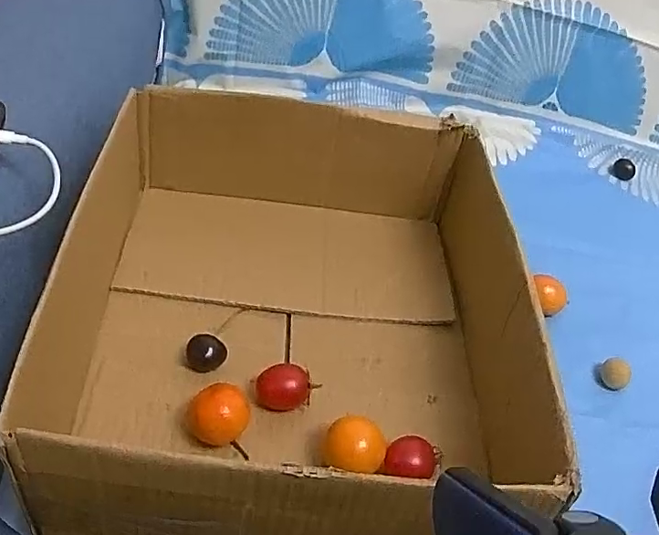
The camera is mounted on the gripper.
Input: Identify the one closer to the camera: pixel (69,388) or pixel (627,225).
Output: pixel (69,388)
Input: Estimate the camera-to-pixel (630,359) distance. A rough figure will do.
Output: 55 centimetres
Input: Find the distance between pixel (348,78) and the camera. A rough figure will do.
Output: 81 centimetres
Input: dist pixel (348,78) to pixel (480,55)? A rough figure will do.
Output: 17 centimetres
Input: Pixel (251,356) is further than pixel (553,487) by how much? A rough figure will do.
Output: 17 centimetres
